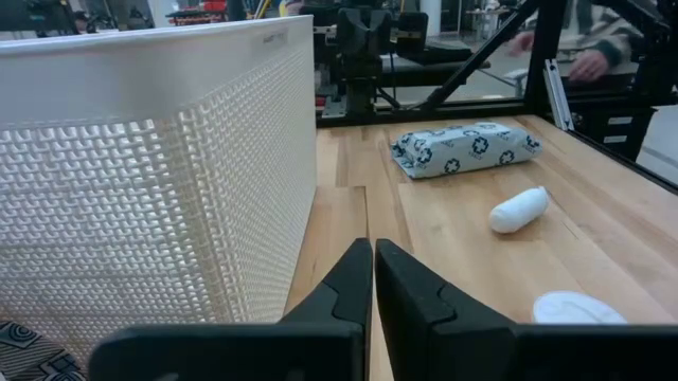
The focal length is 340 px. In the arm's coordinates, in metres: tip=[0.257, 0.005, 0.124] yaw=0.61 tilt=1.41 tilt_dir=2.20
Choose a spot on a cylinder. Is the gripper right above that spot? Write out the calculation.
Cylinder: at (519, 210)
Where the gripper would land: below the picture
Offset right in the picture: about 0.165 m
Offset up in the picture: about 0.220 m
Picture right, in the arm's axes = (cos(yaw), sin(yaw)) = (cos(0.61), sin(0.61)) = (0.820, 0.573)
Picture up, in the arm's axes = (-sin(yaw), cos(yaw)) = (-0.573, 0.820)
Move = offset right * picture right + offset up * picture up = 0.165 * (0.820, 0.573) + 0.220 * (-0.573, 0.820) = (0.009, 0.275) m
Target = tip + move = (0.257, 0.005) + (0.009, 0.275) = (0.266, 0.280) m
Length of the move = sqrt(0.009^2 + 0.275^2) = 0.275 m
Lined up (within 0.02 m)? 0.275 >= 0.02, so no
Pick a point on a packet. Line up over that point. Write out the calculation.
Packet: at (463, 148)
Where the gripper would land: below the picture
Offset right in the picture: about 0.152 m
Offset up in the picture: about 0.376 m
Picture right, in the arm's axes = (cos(yaw), sin(yaw)) = (cos(0.61), sin(0.61)) = (0.820, 0.573)
Picture up, in the arm's axes = (-sin(yaw), cos(yaw)) = (-0.573, 0.820)
Move = offset right * picture right + offset up * picture up = 0.152 * (0.820, 0.573) + 0.376 * (-0.573, 0.820) = (-0.091, 0.395) m
Target = tip + move = (0.257, 0.005) + (-0.091, 0.395) = (0.166, 0.400) m
Length of the move = sqrt((-0.091)^2 + 0.395^2) = 0.405 m
Lined up to begin with (within 0.02 m)? 0.405 >= 0.02, so no
